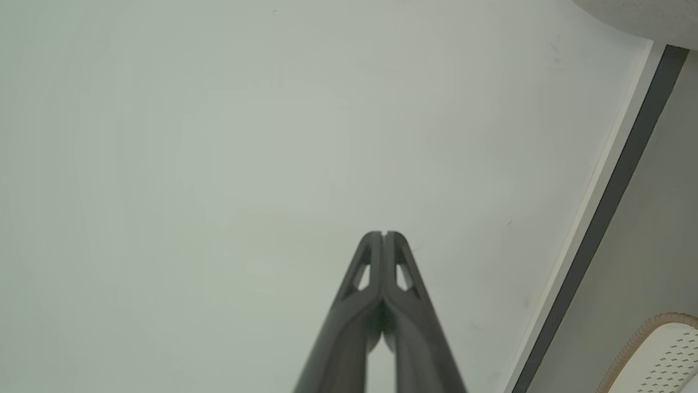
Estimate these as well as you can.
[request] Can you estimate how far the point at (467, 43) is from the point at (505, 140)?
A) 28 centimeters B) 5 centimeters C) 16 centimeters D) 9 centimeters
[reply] C
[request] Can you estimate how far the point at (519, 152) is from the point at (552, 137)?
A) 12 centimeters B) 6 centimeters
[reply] B
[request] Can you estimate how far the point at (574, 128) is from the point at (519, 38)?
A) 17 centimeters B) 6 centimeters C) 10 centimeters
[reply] A
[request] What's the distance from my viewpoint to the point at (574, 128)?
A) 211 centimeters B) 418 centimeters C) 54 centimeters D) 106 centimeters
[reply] C
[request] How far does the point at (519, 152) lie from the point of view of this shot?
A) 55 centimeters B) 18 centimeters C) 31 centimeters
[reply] A
